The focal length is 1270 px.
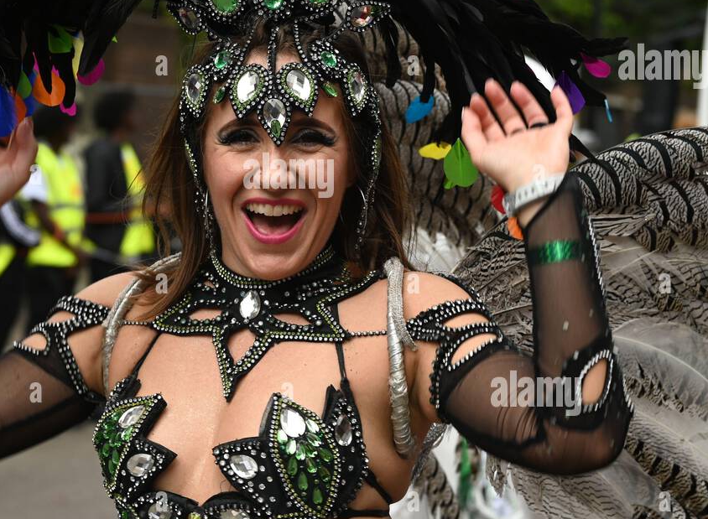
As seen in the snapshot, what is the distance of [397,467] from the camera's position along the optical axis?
231 centimetres

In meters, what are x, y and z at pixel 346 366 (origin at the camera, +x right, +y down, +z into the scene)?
(-0.01, 0.19, 2.28)

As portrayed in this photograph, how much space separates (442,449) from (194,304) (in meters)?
1.55

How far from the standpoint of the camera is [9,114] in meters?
2.36

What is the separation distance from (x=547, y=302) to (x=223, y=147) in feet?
2.21

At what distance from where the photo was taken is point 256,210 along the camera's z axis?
89.7 inches

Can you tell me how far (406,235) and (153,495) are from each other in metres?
1.01

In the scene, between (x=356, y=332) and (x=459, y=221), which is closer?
(x=356, y=332)

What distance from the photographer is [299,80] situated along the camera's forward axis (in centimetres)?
226

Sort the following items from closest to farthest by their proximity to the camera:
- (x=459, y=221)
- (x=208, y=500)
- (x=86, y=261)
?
(x=208, y=500)
(x=459, y=221)
(x=86, y=261)

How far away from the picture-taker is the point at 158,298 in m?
2.48

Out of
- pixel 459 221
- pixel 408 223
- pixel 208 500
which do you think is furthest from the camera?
pixel 459 221

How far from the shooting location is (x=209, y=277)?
247 cm

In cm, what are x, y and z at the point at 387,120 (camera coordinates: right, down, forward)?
(8, -34, 307)

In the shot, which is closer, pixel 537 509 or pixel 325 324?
pixel 325 324

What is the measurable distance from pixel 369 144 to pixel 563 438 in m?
0.68

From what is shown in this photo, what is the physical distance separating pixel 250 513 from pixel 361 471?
21 centimetres

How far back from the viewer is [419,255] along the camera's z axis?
3522 mm

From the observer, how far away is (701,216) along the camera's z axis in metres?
2.73

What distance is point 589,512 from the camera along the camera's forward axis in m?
3.02

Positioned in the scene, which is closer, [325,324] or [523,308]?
[325,324]

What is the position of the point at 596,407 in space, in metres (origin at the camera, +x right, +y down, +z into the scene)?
(0.38, 0.23, 2.01)

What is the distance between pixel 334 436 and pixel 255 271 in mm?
331
